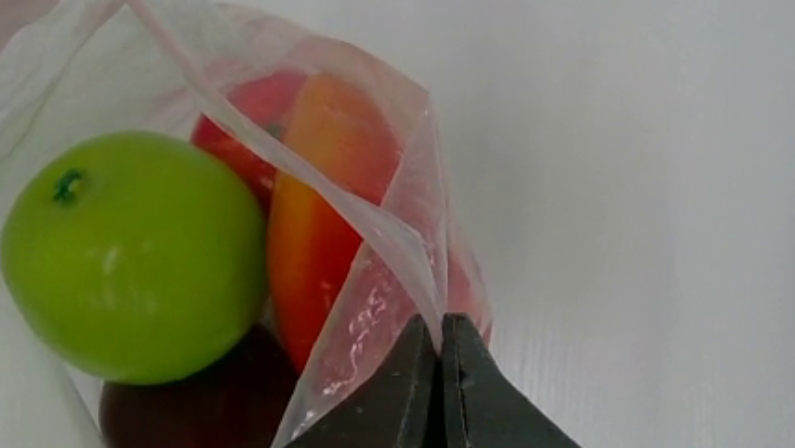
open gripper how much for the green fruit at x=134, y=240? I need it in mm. Around 81 millimetres, I'd say.
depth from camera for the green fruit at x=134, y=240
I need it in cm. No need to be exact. I'd say 21 centimetres.
